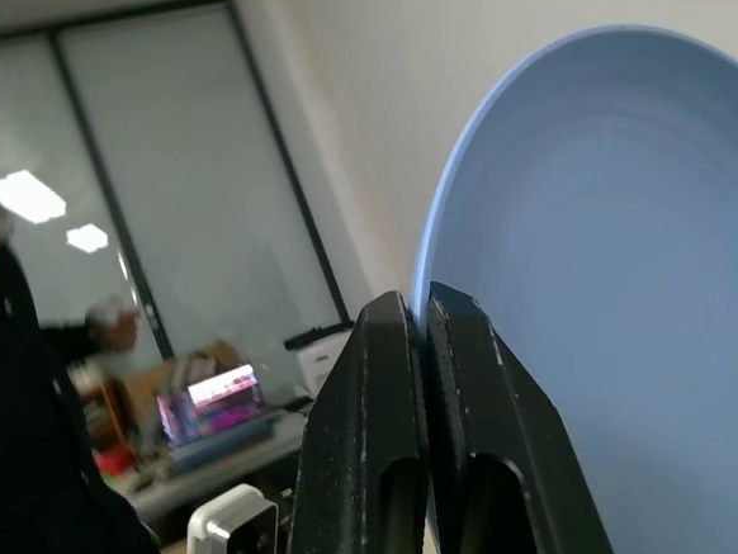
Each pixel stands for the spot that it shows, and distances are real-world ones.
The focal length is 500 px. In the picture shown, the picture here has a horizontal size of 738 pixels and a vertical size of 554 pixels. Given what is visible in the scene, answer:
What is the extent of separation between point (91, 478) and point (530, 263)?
0.98 meters

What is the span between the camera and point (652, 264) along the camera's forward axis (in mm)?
146

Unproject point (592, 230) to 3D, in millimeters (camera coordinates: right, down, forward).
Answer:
(62, -13, 138)

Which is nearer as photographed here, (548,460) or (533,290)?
(548,460)

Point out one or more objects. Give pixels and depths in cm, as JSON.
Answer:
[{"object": "plate", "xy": [629, 284], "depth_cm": 14.0}]

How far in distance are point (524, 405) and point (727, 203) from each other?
5.49 inches

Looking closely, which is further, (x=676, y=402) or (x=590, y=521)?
(x=676, y=402)

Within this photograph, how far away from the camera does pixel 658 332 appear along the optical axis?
140 mm

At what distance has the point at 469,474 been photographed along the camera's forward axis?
6.2cm

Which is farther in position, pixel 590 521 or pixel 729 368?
pixel 729 368

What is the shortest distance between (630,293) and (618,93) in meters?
0.06

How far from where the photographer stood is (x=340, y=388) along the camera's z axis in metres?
0.07

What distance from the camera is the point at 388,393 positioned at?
2.62 inches

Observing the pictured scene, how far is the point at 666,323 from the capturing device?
0.14 m

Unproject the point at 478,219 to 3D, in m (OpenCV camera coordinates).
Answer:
(0.026, -0.013, 0.118)

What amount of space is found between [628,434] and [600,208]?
61 mm

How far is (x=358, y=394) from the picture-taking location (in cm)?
6.7

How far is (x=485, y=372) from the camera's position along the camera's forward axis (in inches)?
2.74
